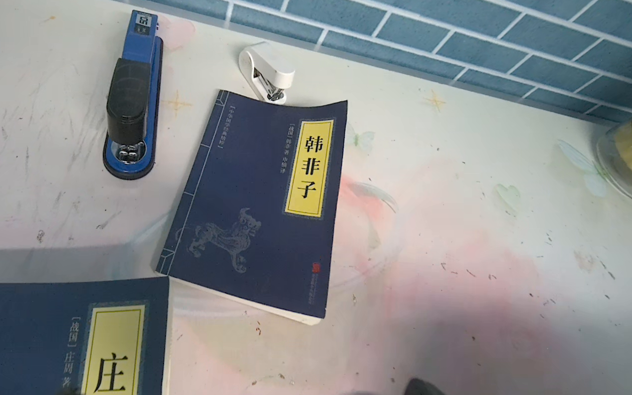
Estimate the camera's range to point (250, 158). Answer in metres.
0.297 metres
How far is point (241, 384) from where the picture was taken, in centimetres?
23.1 centimetres
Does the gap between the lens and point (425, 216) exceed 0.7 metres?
no
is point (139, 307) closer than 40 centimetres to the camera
yes
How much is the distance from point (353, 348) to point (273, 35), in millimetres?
342 millimetres
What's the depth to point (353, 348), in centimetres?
27.9 centimetres
